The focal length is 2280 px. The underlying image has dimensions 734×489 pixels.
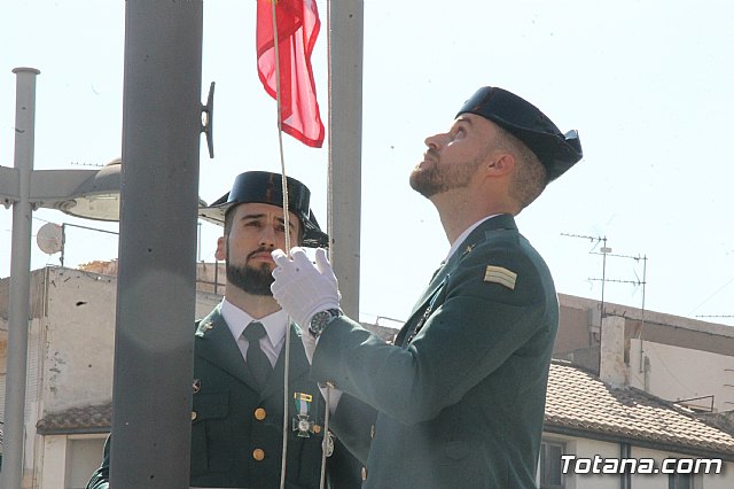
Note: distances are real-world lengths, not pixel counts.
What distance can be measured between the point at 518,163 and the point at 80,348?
142 feet

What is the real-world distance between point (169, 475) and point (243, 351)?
2287 millimetres

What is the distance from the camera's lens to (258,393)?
23.9ft

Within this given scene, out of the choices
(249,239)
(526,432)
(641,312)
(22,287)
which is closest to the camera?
(526,432)

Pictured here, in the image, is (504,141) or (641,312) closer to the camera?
(504,141)

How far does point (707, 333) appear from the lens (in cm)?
7020

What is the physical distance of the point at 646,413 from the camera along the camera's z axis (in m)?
49.1

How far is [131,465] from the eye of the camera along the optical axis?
16.8 ft

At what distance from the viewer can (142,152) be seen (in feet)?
17.3

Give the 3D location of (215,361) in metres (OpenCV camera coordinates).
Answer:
(-0.49, 0.38, 7.39)

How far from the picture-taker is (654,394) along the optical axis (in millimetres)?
58403

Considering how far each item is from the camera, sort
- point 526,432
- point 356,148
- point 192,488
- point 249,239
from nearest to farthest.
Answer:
1. point 526,432
2. point 192,488
3. point 249,239
4. point 356,148

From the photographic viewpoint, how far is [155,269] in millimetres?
5186

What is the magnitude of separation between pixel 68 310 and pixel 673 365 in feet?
62.0

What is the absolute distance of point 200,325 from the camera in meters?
7.68

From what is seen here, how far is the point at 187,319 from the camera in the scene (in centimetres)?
526

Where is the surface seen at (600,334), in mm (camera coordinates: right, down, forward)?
(6056, 2336, 59286)

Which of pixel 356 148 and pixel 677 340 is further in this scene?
pixel 677 340

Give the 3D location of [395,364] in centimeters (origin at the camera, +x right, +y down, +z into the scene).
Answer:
(6, 26, 505)

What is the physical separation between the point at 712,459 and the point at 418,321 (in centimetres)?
4024

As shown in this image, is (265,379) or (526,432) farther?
(265,379)

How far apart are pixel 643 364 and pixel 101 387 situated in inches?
587

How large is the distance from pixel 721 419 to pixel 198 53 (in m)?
47.7
